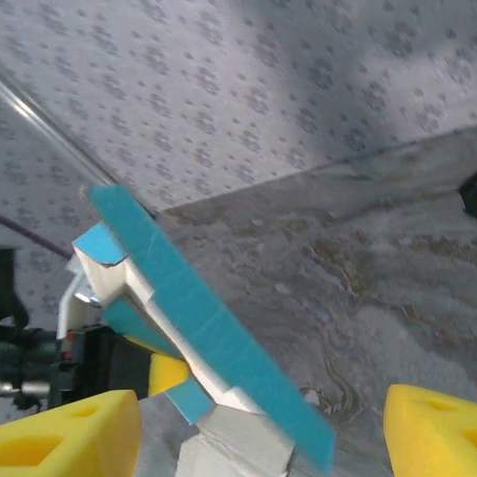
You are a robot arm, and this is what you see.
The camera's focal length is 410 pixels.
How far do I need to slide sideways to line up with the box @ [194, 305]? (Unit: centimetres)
2.3 cm to the left.
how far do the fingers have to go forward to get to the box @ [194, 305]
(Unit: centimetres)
5.2 cm.
